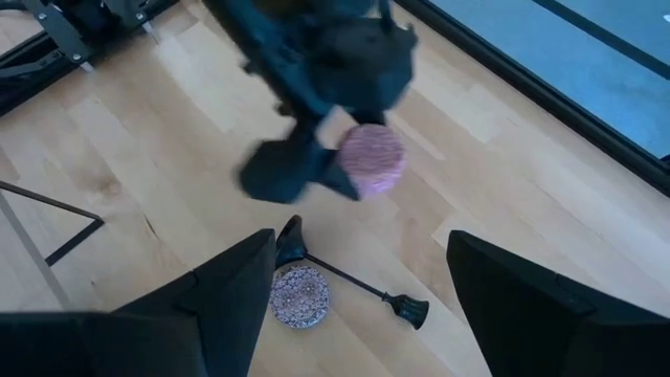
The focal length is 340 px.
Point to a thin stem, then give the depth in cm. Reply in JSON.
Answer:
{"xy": [345, 275], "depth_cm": 38.9}

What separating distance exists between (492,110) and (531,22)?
1419 mm

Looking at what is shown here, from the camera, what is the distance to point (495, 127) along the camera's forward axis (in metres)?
0.451

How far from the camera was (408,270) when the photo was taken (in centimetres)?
39.2

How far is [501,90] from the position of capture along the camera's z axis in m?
0.470

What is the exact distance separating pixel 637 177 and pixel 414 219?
11.32 inches

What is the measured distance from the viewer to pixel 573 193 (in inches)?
16.43

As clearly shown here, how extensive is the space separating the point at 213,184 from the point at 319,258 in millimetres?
167

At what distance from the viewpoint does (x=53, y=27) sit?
494mm

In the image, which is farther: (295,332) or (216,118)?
(216,118)

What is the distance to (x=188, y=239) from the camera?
1.352 ft

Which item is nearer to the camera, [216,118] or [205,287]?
[205,287]

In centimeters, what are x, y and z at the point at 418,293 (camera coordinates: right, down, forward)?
(9.5, 12.1, 38.3)

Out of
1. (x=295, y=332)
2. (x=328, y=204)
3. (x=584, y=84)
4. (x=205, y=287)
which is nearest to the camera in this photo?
(x=205, y=287)

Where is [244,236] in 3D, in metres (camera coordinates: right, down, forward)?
(-0.108, 0.060, 0.412)

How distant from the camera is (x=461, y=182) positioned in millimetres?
427

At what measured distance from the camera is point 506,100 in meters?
0.465

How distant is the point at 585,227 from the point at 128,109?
0.619 m
